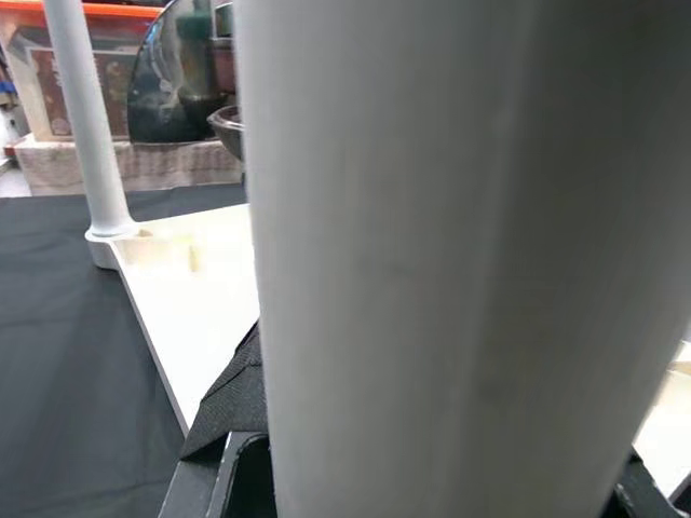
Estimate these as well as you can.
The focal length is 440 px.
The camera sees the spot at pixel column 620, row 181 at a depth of 4 centimeters.
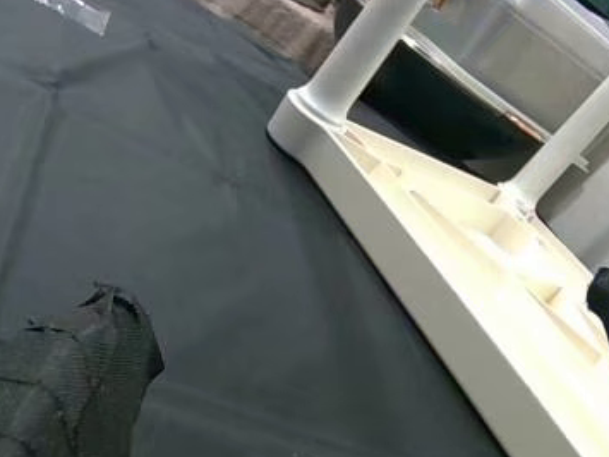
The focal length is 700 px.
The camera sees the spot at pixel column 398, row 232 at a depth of 49 centimeters.
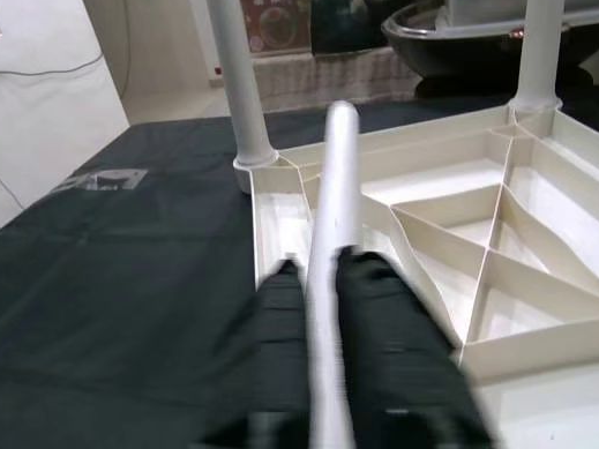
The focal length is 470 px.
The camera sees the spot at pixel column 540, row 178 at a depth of 45 centimeters.
